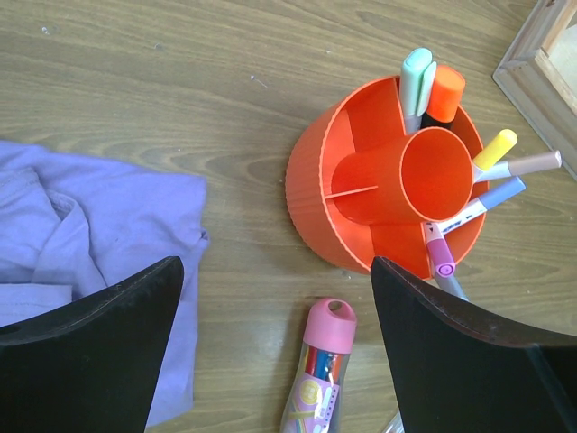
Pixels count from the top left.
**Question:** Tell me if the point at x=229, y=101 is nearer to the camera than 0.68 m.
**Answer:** Yes.

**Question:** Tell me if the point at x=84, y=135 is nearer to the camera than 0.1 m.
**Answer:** No.

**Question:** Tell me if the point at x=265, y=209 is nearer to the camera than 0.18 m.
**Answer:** No.

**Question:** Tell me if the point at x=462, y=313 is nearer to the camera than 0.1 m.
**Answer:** Yes.

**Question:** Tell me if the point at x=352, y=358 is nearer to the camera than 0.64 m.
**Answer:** Yes.

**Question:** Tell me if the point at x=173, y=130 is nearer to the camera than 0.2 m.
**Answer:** No.

